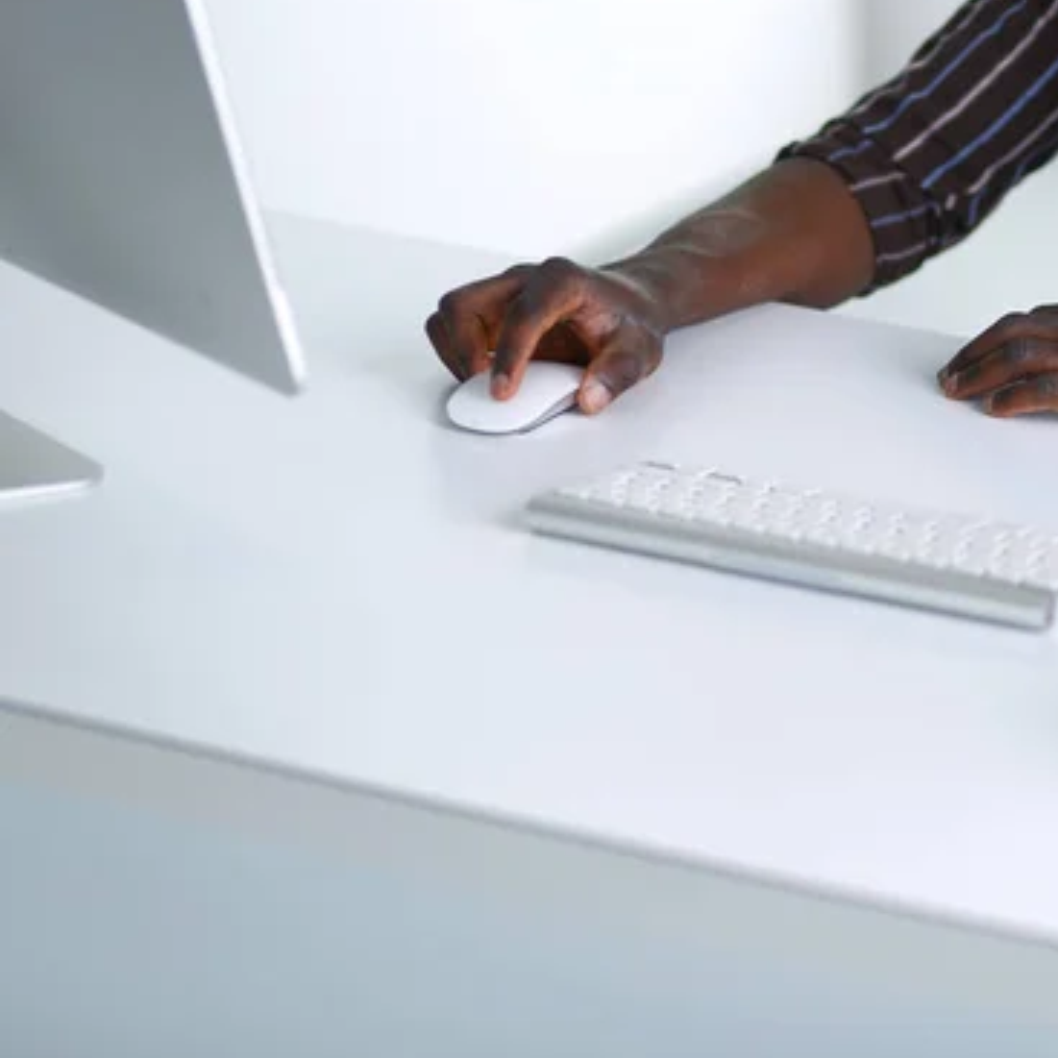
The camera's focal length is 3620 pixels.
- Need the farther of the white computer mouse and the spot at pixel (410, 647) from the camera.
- The white computer mouse.
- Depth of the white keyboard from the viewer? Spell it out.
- One hundred sixty-two centimetres.
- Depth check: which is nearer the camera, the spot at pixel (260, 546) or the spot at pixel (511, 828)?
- The spot at pixel (511, 828).
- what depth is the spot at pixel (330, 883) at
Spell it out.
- One hundred sixty-one centimetres.
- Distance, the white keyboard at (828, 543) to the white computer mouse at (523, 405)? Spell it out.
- Twenty-six centimetres.
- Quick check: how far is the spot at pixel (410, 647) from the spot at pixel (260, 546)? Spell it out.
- Fourteen centimetres.
